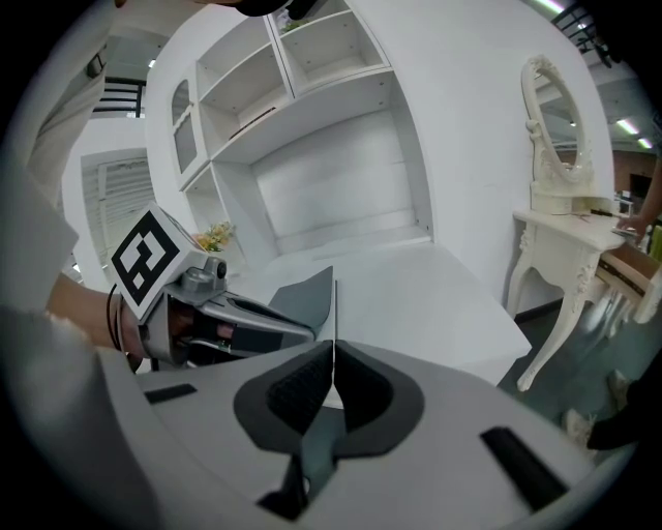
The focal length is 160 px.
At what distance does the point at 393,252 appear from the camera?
441mm

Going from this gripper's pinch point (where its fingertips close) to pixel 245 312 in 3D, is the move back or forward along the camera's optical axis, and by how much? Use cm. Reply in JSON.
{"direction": "forward", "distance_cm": 1.9}

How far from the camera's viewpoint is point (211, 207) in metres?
0.70

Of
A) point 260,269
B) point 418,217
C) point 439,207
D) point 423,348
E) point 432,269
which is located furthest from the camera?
point 260,269

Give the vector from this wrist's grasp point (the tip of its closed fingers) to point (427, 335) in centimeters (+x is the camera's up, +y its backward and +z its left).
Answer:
(-3.8, -6.6, -12.5)

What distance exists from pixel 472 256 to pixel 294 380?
2.866 feet

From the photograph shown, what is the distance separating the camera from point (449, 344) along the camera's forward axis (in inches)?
5.93

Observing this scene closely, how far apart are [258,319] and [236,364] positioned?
63 millimetres

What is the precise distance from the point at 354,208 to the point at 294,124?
41.3 centimetres

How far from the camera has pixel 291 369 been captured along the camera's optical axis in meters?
0.07

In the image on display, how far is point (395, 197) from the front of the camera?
603 millimetres

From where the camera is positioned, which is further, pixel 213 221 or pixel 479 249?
pixel 213 221

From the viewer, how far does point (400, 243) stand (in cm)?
46.6

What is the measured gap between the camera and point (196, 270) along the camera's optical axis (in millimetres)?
123

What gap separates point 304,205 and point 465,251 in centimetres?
79.5

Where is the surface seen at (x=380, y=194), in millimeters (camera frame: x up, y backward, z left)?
(296, -613, -188)

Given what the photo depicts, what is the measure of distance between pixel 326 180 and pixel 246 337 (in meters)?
0.68

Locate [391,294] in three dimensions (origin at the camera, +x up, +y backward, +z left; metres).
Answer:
(-0.054, -0.272, -0.102)

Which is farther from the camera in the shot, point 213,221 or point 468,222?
point 213,221

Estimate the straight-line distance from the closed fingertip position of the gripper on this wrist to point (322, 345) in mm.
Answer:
6

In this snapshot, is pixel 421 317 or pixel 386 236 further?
pixel 386 236

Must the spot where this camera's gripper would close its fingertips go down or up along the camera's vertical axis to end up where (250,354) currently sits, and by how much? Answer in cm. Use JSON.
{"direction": "down", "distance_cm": 2.2}

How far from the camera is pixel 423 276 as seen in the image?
0.29m

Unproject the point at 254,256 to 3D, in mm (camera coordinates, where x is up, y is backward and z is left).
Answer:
(37, -661, 362)

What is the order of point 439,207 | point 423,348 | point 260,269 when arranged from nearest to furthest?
1. point 423,348
2. point 439,207
3. point 260,269

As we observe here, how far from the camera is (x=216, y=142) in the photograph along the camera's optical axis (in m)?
0.47

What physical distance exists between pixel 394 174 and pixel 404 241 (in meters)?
0.32
